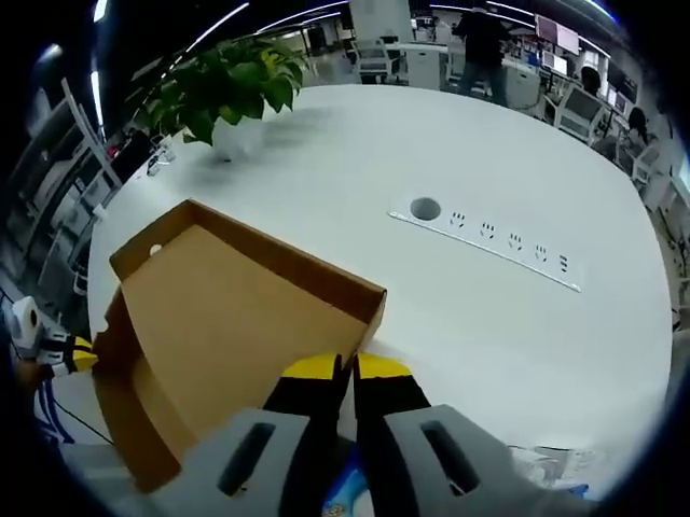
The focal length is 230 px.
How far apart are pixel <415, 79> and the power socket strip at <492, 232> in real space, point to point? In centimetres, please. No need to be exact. 282 centimeters.
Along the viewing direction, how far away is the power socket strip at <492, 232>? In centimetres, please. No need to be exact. 24 centimeters.
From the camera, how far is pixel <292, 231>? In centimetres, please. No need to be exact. 30 centimeters.
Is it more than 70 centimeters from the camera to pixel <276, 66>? No.
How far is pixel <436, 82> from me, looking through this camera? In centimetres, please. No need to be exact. 191 centimeters.
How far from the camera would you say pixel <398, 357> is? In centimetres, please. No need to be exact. 19 centimeters.
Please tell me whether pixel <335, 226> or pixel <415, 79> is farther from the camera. Pixel <415, 79>.
